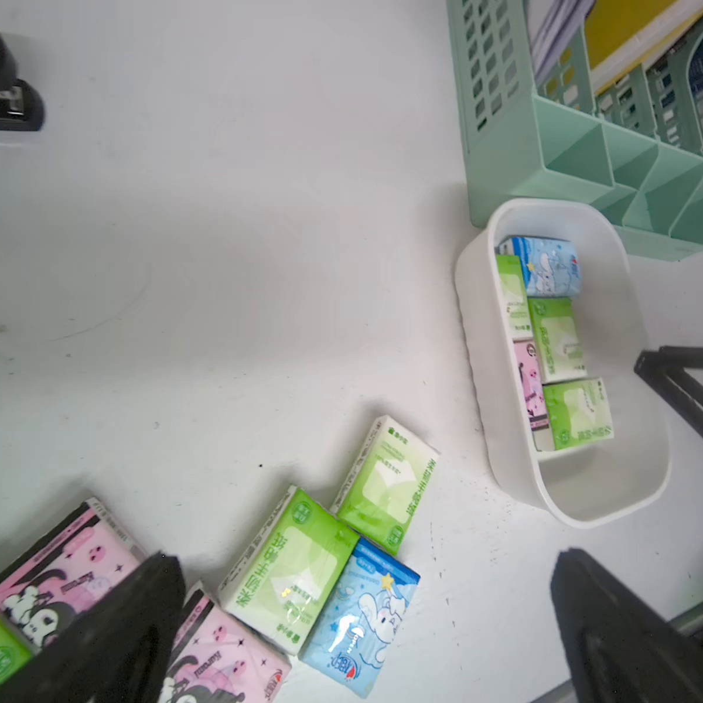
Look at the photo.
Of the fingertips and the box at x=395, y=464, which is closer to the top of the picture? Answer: the box at x=395, y=464
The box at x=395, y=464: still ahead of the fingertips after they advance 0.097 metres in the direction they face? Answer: yes
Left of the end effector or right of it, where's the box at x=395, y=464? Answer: right
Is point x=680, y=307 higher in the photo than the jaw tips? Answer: yes
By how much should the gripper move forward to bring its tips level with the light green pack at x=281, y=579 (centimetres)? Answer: 8.9
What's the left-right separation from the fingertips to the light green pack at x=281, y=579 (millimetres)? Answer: 53 to the left
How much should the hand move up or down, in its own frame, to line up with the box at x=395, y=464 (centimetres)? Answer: 10.6 down
